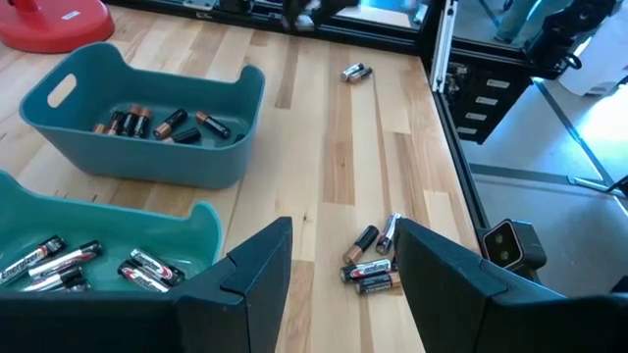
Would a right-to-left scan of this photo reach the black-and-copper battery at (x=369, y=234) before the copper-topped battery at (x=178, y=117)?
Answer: yes
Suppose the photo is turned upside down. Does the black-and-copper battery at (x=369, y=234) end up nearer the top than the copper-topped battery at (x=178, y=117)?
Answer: yes
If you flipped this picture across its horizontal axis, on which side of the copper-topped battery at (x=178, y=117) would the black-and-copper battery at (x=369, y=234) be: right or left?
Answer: right
